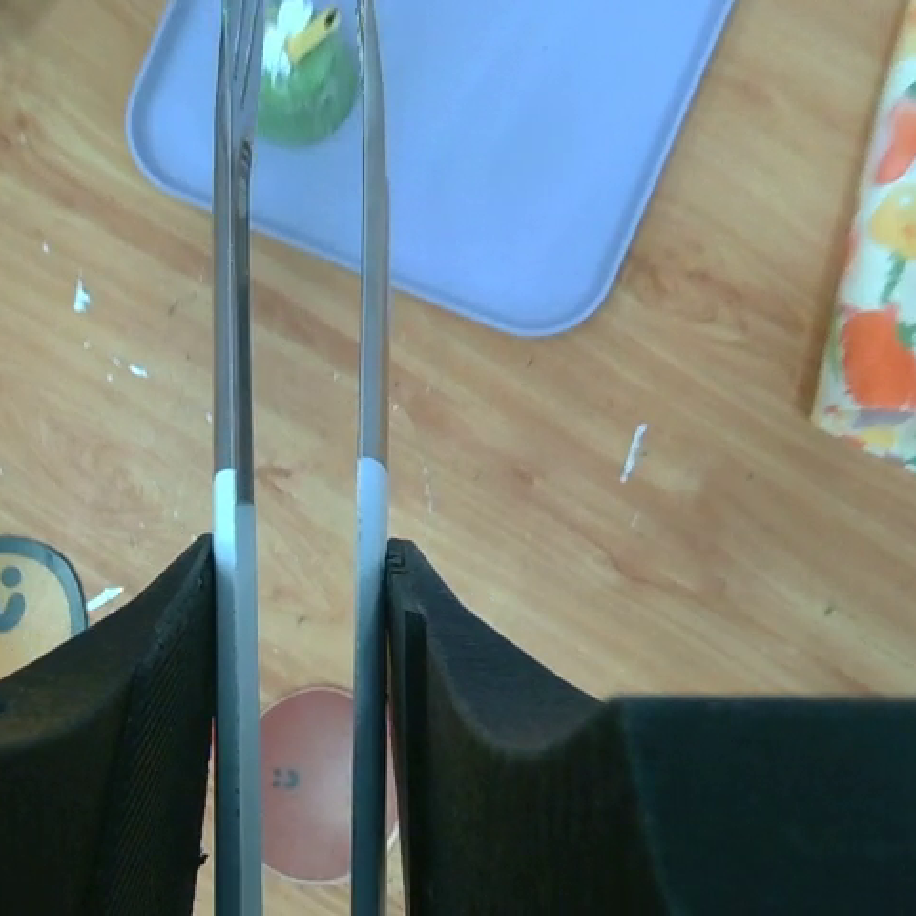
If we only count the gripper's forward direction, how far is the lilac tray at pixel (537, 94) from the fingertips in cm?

26.5 cm

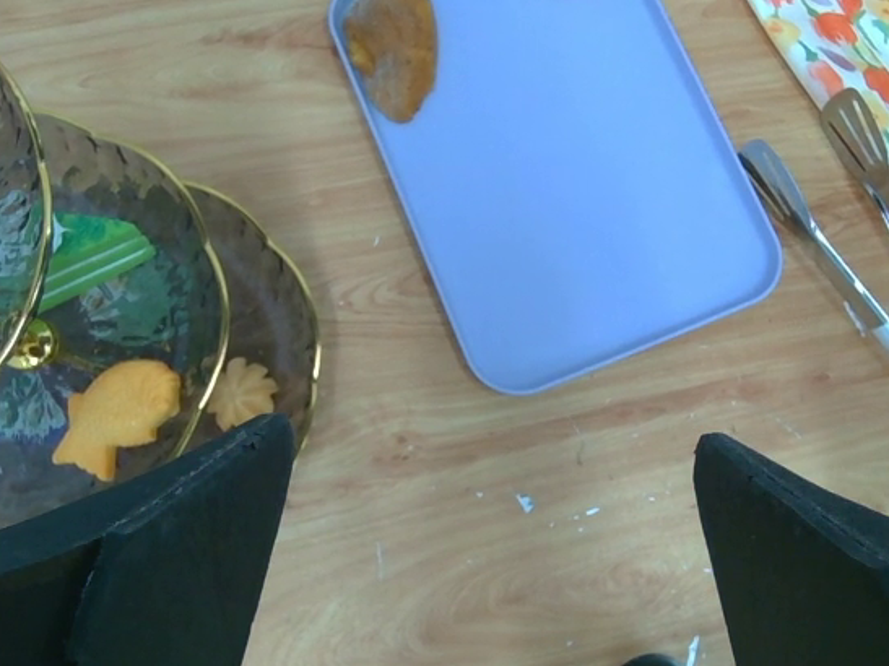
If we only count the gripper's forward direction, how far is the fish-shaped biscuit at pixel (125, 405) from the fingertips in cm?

8.9 cm

